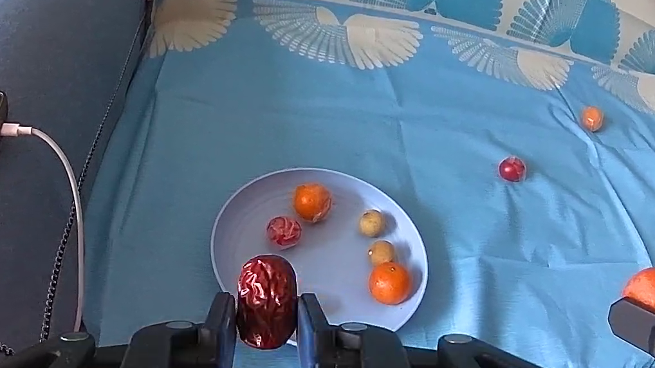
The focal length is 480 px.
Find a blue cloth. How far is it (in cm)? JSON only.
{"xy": [530, 262], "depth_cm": 46.2}
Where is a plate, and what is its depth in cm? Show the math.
Pixel: (330, 262)
Opposite edges: (219, 213), (426, 274)
Size in the image = √((426 − 219)² + (274 − 213)²) = 216 px
True size ≈ 20.3 cm
Depth = focal length × true size ÷ size in the image = 480 × 20.3 ÷ 216 = 45.1 cm
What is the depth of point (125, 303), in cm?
38.1
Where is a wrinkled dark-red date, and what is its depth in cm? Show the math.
Pixel: (266, 314)
Opposite edges: (266, 255), (266, 349)
Size in the image = 349 − 255 = 94 px
True size ≈ 3.1 cm
Depth = focal length × true size ÷ size in the image = 480 × 3.1 ÷ 94 = 15.8 cm
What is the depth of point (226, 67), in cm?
64.2
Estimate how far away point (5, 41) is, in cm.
38.0
